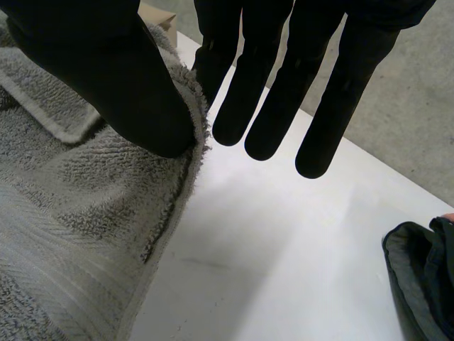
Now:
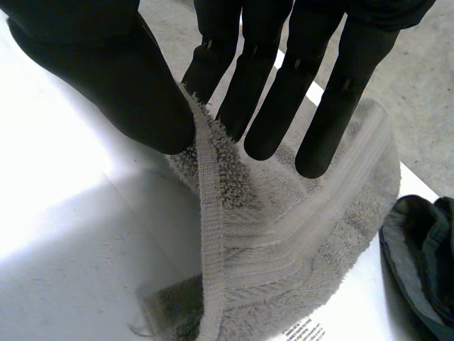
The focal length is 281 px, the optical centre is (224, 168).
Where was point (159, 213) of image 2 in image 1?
[202, 297]
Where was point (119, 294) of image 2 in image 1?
out of view
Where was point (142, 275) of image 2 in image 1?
out of view
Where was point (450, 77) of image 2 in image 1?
[426, 93]
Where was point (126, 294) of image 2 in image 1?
out of view
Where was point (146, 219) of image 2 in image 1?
[194, 306]
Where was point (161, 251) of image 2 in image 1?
[211, 331]
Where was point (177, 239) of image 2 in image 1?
[220, 316]
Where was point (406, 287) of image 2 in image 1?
[414, 314]
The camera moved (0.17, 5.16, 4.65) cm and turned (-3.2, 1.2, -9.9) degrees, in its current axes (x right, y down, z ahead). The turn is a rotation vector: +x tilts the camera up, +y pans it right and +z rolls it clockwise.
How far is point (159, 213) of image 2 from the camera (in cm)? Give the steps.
Same point in image 1: (202, 297)
Lens distortion: small
Without the rotation = (202, 297) rotated by (3.2, -1.2, 9.9) degrees = (177, 273)
Parallax in y = 273 - 213 = 60 px
Pixels from centre = 273 - 168 = 105 px
Depth = (focal length * move down - pixels from centre * move ahead) / parallax = (281 * 5.16 - 105 * 4.65) / 60 = (1449.96 - 488.25) / 60 = 961.71 / 60 = 16.0 cm
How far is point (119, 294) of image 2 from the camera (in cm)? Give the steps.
Same point in image 1: out of view, so can't triangulate
Depth by eye: about 12.0 cm
